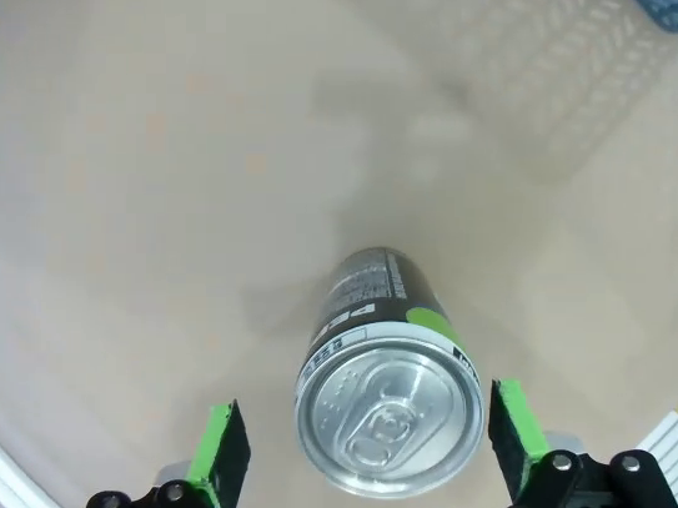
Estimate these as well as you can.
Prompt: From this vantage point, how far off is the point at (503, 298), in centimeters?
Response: It's 24.8cm away.

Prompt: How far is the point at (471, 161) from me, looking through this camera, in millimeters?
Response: 236mm.

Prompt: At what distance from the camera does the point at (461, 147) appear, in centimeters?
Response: The depth is 23.6cm.

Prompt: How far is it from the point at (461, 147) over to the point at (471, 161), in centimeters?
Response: Looks like 0.9cm.

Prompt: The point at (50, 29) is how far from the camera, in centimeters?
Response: About 23.5cm from the camera.

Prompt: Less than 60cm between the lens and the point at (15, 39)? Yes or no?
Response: Yes.

